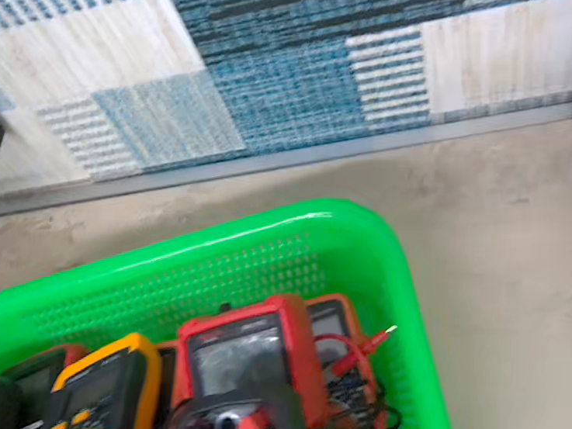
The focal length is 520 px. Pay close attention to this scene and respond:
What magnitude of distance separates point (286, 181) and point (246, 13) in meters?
0.164

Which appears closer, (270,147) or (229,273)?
(229,273)

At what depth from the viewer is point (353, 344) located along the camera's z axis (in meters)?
0.358

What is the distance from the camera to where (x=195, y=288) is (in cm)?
44.6

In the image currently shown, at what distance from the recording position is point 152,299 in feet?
1.487

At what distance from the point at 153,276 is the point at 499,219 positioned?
0.299 meters

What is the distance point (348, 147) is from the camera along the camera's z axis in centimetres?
56.6

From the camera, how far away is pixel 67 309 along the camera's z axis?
0.455 metres

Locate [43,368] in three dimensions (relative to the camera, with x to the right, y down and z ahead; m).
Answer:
(-0.182, 0.108, 0.431)

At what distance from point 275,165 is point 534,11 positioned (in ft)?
0.968

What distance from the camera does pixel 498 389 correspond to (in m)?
0.386

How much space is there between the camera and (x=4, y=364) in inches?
18.50

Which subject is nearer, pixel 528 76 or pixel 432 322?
pixel 432 322

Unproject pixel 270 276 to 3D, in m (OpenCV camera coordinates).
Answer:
(-0.010, 0.046, 0.441)

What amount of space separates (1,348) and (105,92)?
0.243 meters

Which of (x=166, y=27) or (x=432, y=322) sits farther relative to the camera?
(x=166, y=27)

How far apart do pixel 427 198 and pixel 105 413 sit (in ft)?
1.022

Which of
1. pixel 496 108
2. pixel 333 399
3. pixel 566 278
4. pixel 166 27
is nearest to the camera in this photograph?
pixel 333 399

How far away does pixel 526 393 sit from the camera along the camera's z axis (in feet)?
1.242

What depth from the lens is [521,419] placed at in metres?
0.371

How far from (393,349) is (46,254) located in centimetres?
42.2

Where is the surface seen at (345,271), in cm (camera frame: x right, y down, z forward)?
(5.0, 4.2, 42.0)

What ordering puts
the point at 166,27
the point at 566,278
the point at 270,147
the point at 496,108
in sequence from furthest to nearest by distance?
the point at 270,147 → the point at 496,108 → the point at 166,27 → the point at 566,278
